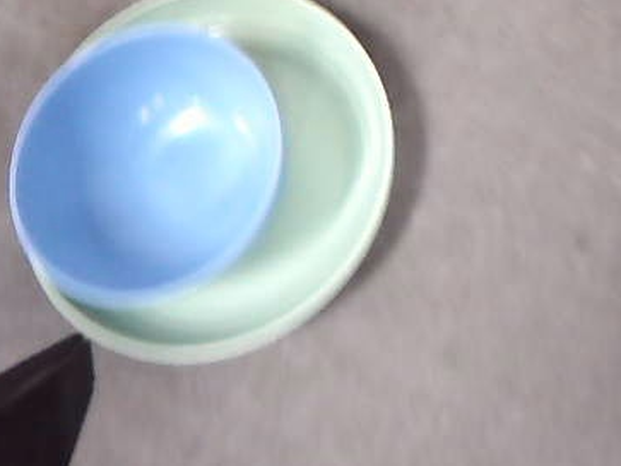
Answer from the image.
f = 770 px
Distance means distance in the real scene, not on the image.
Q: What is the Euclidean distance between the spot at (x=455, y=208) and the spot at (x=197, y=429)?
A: About 6.5 in.
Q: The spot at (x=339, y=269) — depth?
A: About 14.7 in.
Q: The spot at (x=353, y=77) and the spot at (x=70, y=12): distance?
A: About 7.4 in.
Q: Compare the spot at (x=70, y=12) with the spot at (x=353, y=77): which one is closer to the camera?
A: The spot at (x=353, y=77).
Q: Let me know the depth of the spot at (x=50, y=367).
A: About 4.5 in.
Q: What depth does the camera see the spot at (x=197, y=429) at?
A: About 15.5 in.
